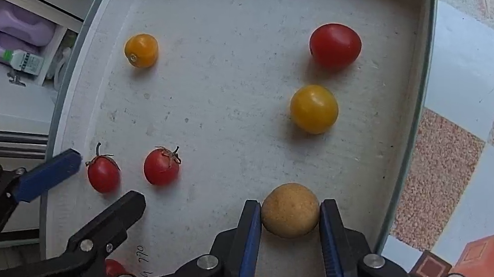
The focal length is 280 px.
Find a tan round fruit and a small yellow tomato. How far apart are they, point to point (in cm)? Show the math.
Tan round fruit: at (289, 213), depth ≈ 11.2 cm
Small yellow tomato: at (314, 106), depth ≈ 11.7 cm
Offset in the image plane ≈ 4.5 cm
Depth offset = 11.7 - 11.2 = 0.5 cm
Straight-line distance = sqrt(offset in the image plane^2 + depth offset^2) = sqrt(4.5^2 + 0.5^2) = 4.5 cm
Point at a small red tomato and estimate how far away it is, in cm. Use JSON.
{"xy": [162, 162], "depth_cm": 13.4}
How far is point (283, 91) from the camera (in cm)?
13.9
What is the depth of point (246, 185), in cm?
13.9
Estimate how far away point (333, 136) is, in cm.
13.2
